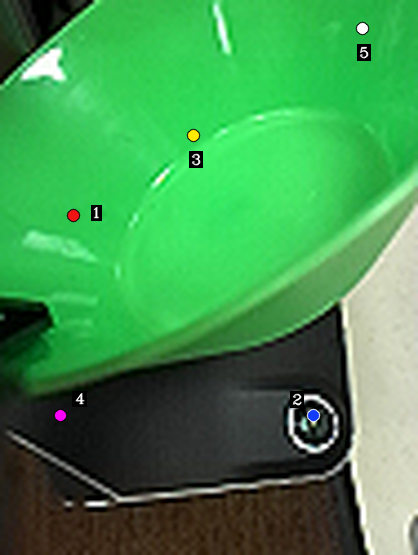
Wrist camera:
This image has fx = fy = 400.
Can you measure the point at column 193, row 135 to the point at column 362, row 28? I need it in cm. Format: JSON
{"result_cm": 8.5}
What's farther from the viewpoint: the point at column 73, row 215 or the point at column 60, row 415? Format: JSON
{"result": "point at column 60, row 415"}
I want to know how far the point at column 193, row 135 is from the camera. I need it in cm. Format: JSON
{"result_cm": 19.9}
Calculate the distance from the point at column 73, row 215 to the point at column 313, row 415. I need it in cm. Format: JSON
{"result_cm": 34.2}
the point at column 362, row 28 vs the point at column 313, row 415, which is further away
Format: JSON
{"result": "point at column 313, row 415"}
